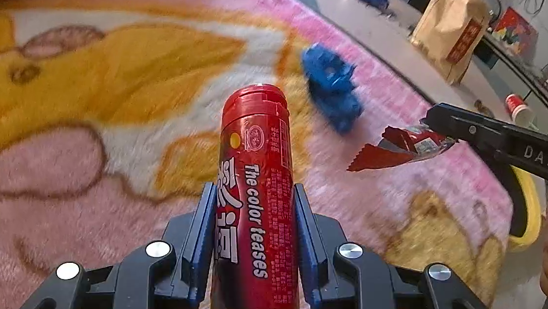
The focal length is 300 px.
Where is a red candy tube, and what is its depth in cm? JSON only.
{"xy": [253, 189], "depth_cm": 9.6}
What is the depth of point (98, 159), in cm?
16.6
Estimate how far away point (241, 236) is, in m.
0.088
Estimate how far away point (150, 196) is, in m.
0.161
